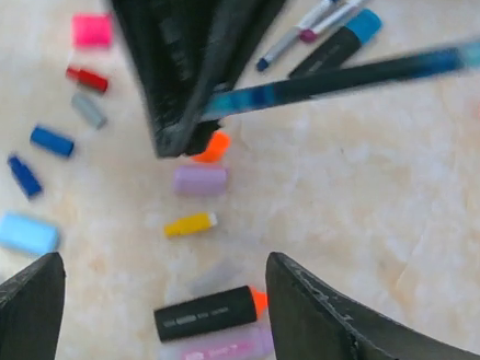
Which side of the fingers is the purple cap at <202, 178> on, and how far over? Round it. -> 1in to the right
How far does the hand have to reach forward to get level with the purple cap at <202, 178>? Round it. -> 7in
